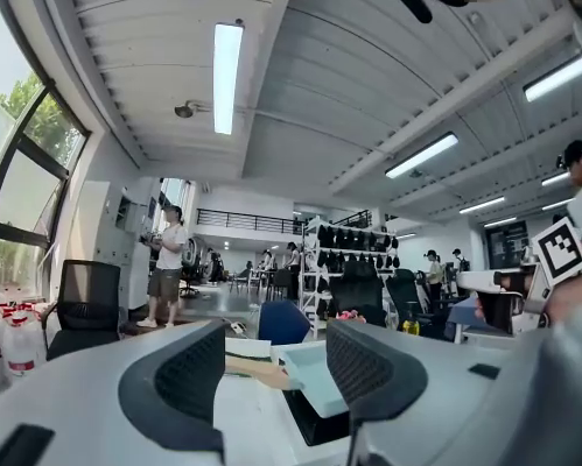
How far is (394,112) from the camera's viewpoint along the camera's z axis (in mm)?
1763

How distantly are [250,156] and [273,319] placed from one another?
262.4 cm

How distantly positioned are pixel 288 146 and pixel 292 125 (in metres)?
0.448

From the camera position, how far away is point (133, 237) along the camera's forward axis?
6.485 ft

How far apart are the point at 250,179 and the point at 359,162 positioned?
6.636 feet

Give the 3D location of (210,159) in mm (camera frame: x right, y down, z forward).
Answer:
(-1448, -1360, 2868)

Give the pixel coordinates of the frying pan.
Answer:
(311, 373)

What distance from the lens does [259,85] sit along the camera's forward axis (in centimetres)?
135.7

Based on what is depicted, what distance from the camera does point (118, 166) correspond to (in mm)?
1882

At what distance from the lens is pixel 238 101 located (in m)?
1.716

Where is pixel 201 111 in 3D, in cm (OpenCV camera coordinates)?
(-110.6, -155.3, 179.2)

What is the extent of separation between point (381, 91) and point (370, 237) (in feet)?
8.169

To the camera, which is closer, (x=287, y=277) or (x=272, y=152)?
(x=272, y=152)

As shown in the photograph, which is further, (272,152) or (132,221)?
(272,152)

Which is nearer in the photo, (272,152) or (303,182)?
(272,152)

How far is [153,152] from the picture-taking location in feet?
8.055

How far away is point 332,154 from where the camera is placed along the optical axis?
272.8 centimetres

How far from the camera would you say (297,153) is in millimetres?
2744
